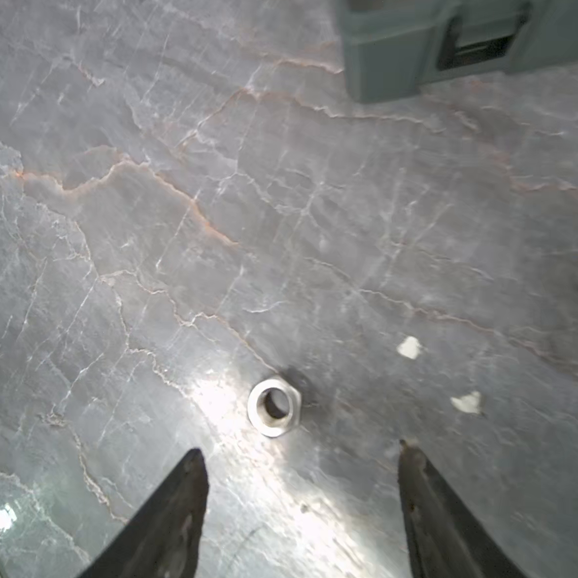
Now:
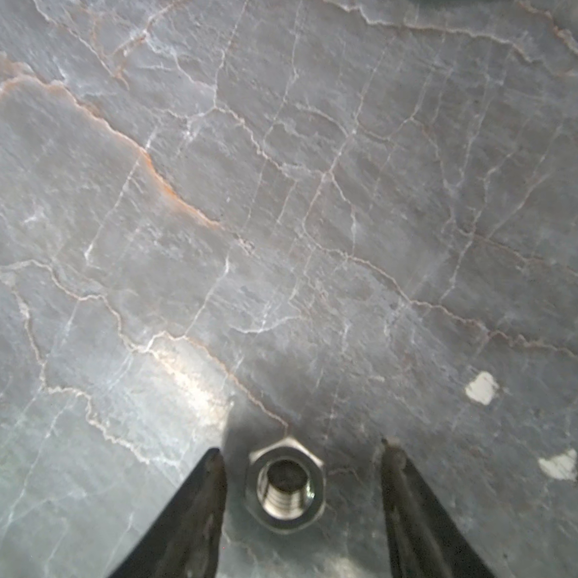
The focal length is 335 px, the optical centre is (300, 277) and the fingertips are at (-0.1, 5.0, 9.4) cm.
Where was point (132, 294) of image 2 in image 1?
[183, 289]
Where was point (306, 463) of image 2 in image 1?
[289, 396]
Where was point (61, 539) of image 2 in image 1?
[133, 449]
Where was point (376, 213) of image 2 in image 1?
[336, 233]
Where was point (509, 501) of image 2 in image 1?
[431, 428]
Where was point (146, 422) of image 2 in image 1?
[189, 371]
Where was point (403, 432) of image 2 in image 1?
[356, 378]
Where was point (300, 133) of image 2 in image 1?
[288, 186]
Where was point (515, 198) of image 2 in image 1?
[429, 220]
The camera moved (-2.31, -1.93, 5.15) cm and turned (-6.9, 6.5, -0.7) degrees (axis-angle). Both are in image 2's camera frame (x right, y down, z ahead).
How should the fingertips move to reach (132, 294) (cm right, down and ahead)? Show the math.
Match in image 1: (183, 289)
Lens distortion: small
Corrected for the turn = (183, 289) rotated by (6.9, -6.5, 0.7) degrees = (138, 246)
Shift in y = 246 - 294 = -48 px
Pixels from centre = 246 - 277 = -31 px
Depth = (focal length * move down - pixels from centre * move ahead) / shift = (335 * (-1.93) - (-31) * 5.15) / (-48) = (-646.55 - (-159.65)) / (-48) = -486.9 / (-48) = 10.1 cm
Right of the camera = (x - centre x) * depth / focal length = (132 - 300) * 10.1 / 335 = -5.1 cm
Down from the camera = (y - centre y) * depth / focal length = (294 - 277) * 10.1 / 335 = 0.5 cm
Offset = (right, down, depth) - fingertips = (-5.1, 0.5, 10.1) - (-0.1, 5.0, 9.4) = (-5.0, -4.5, 0.7) cm
Between the fingers? no
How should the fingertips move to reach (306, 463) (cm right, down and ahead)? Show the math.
Match in image 1: (289, 396)
Lens distortion: small
Corrected for the turn = (289, 396) rotated by (6.9, -6.5, 0.7) degrees = (250, 353)
Shift in y = 353 - 463 = -110 px
Pixels from centre = 353 - 277 = 76 px
Depth = (focal length * move down - pixels from centre * move ahead) / shift = (335 * (-1.93) - 76 * 5.15) / (-110) = (-646.55 - 391.4) / (-110) = -1037.95 / (-110) = 9.4 cm
Right of the camera ≈ 0.2 cm
Down from the camera ≈ 4.9 cm
Offset = (right, down, depth) - fingertips = (0.2, 4.9, 9.4) - (-0.1, 5.0, 9.4) = (0.3, -0.1, 0.0) cm
Between the fingers? yes
